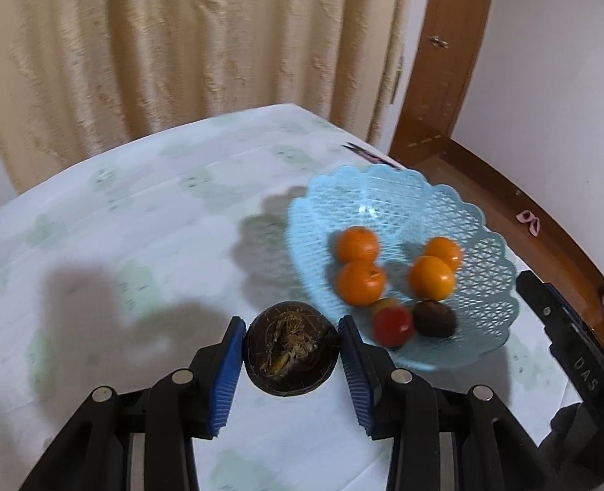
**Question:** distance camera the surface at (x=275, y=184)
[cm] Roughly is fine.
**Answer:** 33 cm

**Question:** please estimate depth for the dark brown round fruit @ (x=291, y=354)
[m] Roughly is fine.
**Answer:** 0.10 m

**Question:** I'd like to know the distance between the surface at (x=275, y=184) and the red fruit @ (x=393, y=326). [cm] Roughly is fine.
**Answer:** 22 cm

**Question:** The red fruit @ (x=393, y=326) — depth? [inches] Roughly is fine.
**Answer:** 7 in

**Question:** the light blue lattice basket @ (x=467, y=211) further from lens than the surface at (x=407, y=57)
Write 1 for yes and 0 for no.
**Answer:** 0

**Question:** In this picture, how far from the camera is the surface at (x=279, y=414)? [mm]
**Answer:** 166 mm

